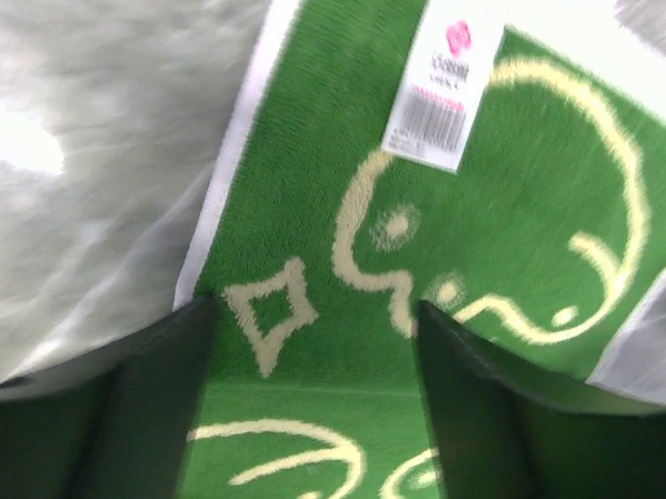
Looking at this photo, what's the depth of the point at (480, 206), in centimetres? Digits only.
17.3
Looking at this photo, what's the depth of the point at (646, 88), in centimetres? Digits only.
17.4
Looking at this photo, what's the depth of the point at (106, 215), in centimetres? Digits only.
12.9
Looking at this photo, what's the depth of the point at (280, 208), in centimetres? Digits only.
14.4
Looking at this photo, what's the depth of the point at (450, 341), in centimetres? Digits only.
10.5
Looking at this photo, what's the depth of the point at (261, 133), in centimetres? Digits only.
13.2
